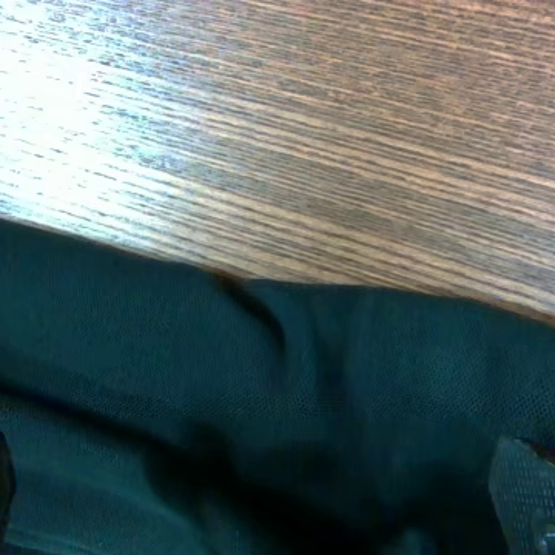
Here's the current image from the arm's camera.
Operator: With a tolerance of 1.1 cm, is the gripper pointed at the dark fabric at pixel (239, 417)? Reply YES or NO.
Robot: NO
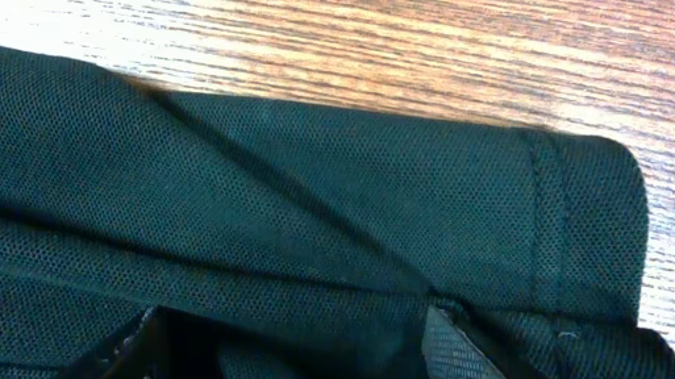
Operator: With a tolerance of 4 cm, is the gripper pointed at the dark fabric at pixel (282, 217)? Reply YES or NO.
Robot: YES
